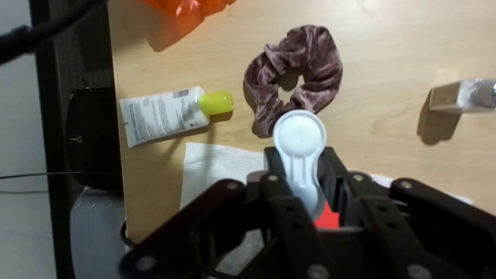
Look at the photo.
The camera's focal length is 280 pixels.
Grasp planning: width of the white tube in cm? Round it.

From the image, the width of the white tube is estimated at 4 centimetres.

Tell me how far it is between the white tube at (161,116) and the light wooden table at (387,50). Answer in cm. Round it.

The white tube and the light wooden table are 23 centimetres apart.

